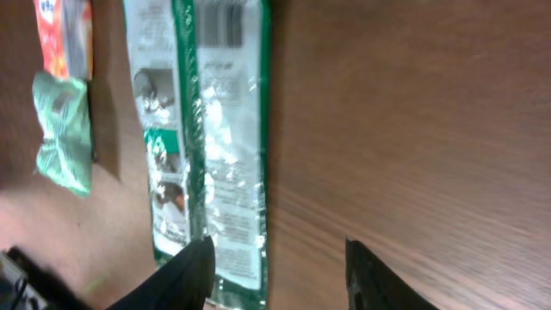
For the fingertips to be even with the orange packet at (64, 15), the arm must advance 19.9 cm.
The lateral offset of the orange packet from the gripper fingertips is 18.6 cm left.
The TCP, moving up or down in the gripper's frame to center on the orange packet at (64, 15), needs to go 8.1 cm up.
